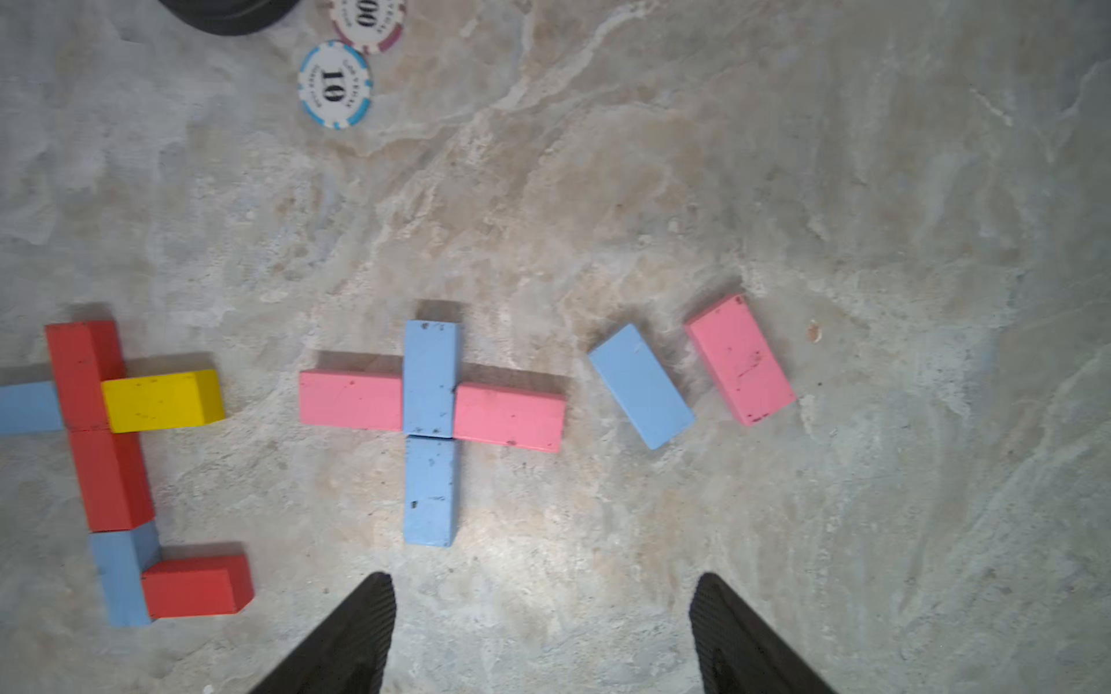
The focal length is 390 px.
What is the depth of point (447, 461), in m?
0.222
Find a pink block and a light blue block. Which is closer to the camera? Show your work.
Pink block: pixel (723, 331), depth ≈ 20.2 cm
Light blue block: pixel (430, 454), depth ≈ 22.3 cm
Comparison: 20.2 < 22.3
Closer to the camera: pink block
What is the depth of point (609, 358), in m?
0.209
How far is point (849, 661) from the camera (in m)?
0.234
